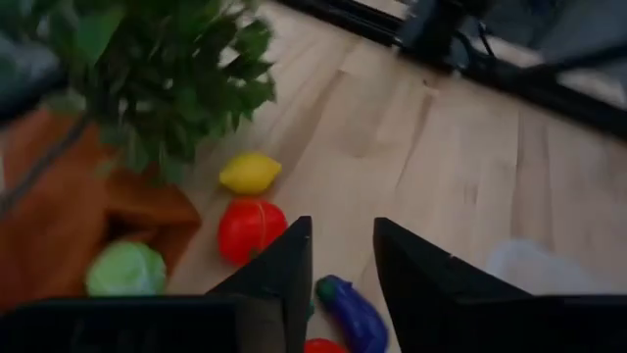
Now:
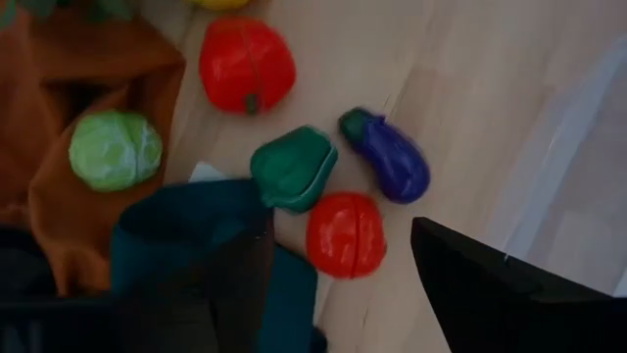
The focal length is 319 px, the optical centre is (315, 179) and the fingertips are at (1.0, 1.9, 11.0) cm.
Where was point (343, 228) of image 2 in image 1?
out of view
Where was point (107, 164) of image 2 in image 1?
[125, 282]
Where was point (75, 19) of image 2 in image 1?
[141, 180]
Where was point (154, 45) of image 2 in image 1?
[186, 207]
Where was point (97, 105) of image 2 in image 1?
[130, 237]
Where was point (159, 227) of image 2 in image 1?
out of view
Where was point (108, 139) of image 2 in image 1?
[132, 262]
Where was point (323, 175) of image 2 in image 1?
[301, 323]
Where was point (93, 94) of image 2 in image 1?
[127, 230]
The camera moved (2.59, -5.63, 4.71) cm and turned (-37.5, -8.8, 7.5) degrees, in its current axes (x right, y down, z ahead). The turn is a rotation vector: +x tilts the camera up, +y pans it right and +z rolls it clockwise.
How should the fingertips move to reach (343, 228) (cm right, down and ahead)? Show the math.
Same point in image 1: out of view, so can't triangulate
Depth: about 17.9 cm
Right of the camera = (x - centre x) * depth / focal length = (343 - 315) * 17.9 / 319 = 1.6 cm
Down from the camera = (y - centre y) * depth / focal length = (228 - 179) * 17.9 / 319 = 2.7 cm
Offset = (right, down, depth) - fingertips = (1.6, 2.7, 17.9) - (1.0, 1.9, 11.0) = (0.6, 0.8, 6.9) cm
Between the fingers? no
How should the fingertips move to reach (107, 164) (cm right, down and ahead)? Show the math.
Same point in image 1: (125, 282)
Lens distortion: small
With the camera's turn undone = (125, 282) rotated by (37.5, 8.8, -7.5) degrees = (189, 86)
Disparity in x = 189 - 107 = 82 px
Pixels from centre = 189 - 315 = -126 px
Depth = (focal length * move right - pixels from centre * move ahead) / disparity = (319 * 2.59 - (-126) * 4.71) / 82 = (826.21 - (-593.46)) / 82 = 1419.67 / 82 = 17.3 cm
Right of the camera: about -11.5 cm
Down from the camera: about -0.8 cm
Offset = (right, down, depth) - fingertips = (-11.5, -0.8, 17.3) - (1.0, 1.9, 11.0) = (-12.5, -2.7, 6.3) cm
Between the fingers? no
